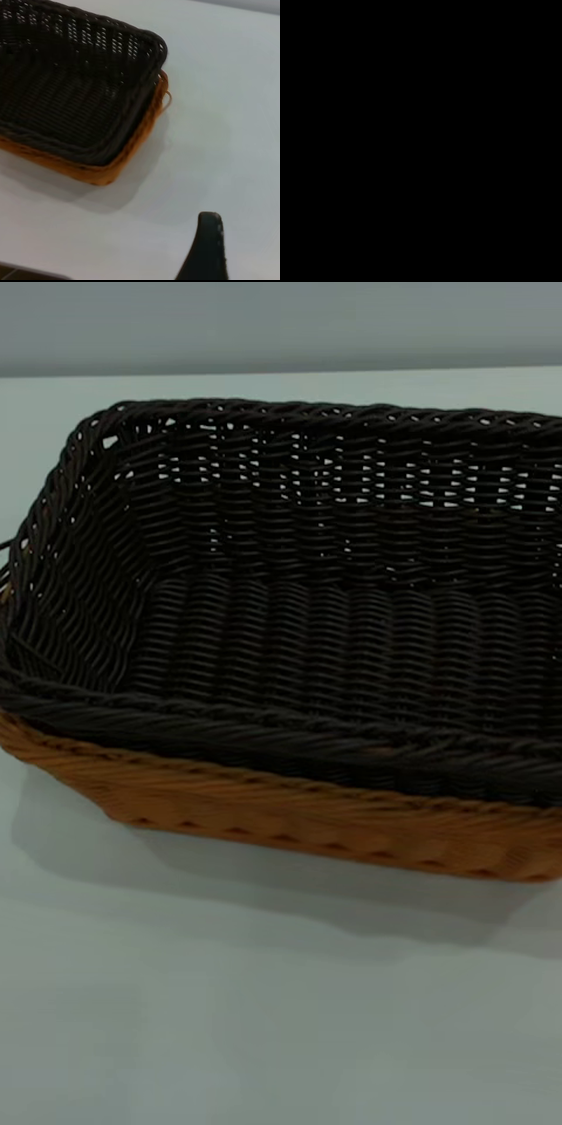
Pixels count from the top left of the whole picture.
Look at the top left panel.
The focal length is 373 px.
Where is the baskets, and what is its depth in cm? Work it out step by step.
Location: (62, 108)
Edge pixels: (41, 165), (86, 11)
Size in pixels = √((86 - 41)² + (165 - 11)²) = 160 px
Physical size ≈ 23.2 cm
Distance from the camera = focal length · physical size / size in pixels = 373 · 23.2 / 160 = 54.1 cm
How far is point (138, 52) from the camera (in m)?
0.554
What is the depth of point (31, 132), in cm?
45.7
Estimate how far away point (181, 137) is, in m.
0.574
